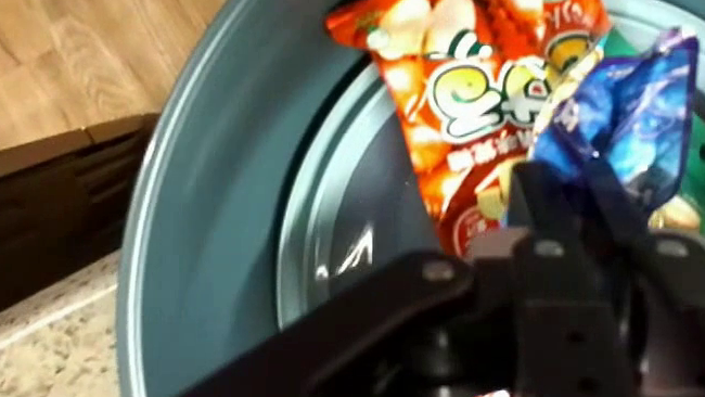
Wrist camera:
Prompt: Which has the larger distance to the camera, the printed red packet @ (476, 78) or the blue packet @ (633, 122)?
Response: The printed red packet

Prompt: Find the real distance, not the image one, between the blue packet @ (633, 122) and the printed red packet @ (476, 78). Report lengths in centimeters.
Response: 9.0cm

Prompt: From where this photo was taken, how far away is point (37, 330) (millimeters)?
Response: 358mm

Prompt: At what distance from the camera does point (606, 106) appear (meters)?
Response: 0.174m

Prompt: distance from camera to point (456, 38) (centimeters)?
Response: 25.5cm

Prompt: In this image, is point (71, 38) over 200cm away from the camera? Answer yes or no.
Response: No

